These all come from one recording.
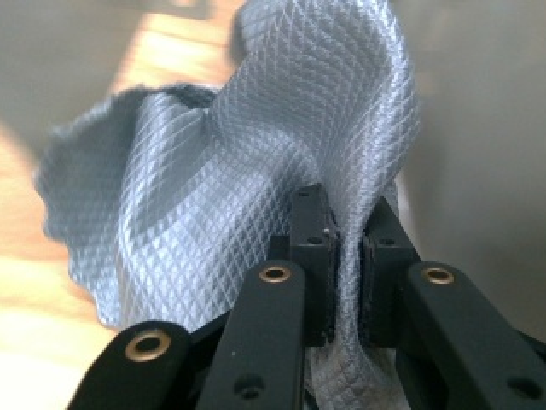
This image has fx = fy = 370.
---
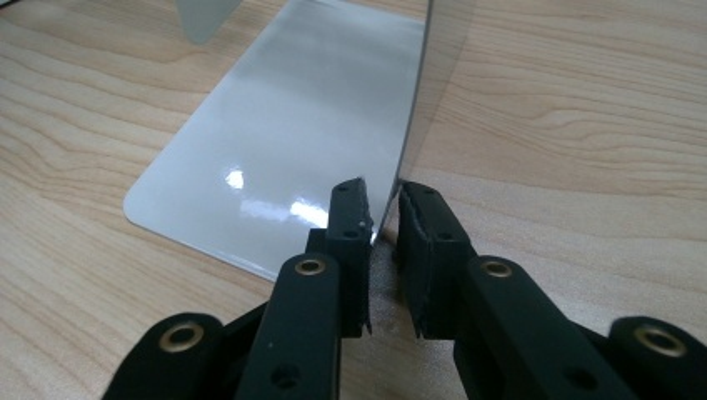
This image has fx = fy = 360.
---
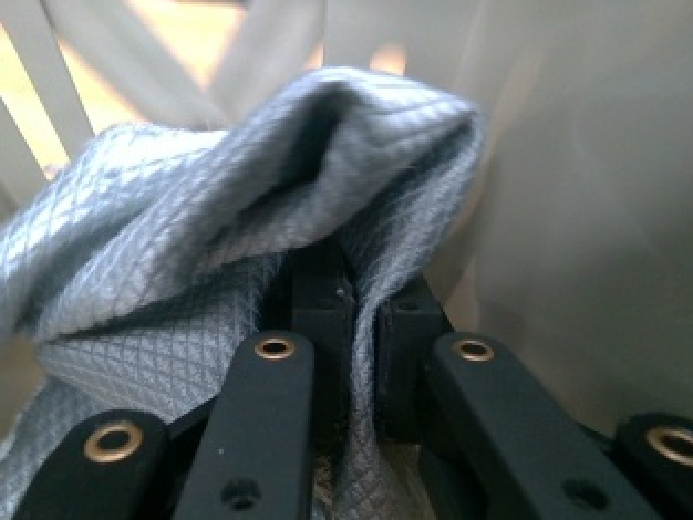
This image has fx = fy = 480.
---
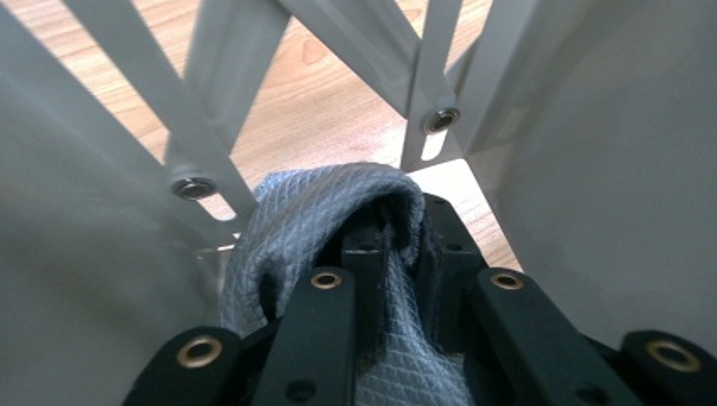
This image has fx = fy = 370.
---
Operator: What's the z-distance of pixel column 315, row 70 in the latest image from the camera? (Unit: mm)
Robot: approx. 168 mm
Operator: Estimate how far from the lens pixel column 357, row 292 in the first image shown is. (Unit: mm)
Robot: approx. 80 mm
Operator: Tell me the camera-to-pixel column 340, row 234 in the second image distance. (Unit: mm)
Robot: approx. 74 mm
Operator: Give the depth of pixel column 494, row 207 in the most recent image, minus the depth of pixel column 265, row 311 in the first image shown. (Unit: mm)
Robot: 78 mm
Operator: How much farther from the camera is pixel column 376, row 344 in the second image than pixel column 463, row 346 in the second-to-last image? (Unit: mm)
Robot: 22 mm
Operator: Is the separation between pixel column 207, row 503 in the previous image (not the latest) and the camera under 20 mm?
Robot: no
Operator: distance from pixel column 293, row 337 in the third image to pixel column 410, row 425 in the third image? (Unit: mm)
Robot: approx. 26 mm
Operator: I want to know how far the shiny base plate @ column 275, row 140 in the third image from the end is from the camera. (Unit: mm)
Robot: approx. 133 mm
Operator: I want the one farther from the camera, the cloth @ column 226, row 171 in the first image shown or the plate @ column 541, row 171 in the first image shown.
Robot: the plate
